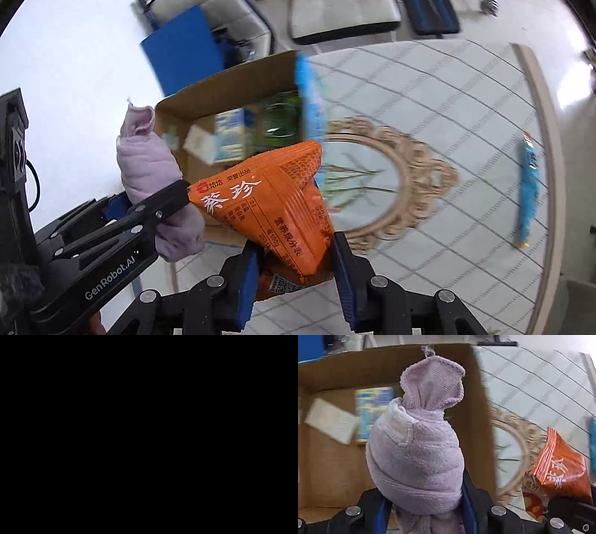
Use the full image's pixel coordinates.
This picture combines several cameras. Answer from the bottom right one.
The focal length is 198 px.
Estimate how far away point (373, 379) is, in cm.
35.2
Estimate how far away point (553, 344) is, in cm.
121.2
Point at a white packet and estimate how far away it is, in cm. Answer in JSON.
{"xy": [332, 420], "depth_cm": 33.6}
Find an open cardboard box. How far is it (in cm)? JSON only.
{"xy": [319, 459], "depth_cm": 33.5}
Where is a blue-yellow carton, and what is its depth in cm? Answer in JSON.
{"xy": [374, 410], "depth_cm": 31.3}
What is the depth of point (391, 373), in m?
0.338
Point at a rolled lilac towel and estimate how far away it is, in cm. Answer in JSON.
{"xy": [419, 459], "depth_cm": 7.8}
